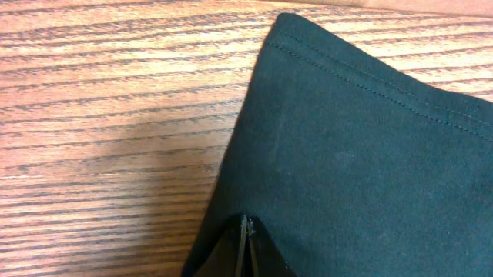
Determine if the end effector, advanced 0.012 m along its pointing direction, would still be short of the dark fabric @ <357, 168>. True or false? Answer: True.
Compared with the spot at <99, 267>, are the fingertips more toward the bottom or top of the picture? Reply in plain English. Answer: The fingertips are closer to the top edge than the spot at <99, 267>.
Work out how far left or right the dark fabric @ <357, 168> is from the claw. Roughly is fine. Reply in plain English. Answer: That's 0.05 m to the right.
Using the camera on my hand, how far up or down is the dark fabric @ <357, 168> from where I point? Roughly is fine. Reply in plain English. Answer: Offset is 0.01 m up.
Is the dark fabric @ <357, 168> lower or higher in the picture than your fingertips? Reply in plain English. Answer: The dark fabric @ <357, 168> is higher in the picture.
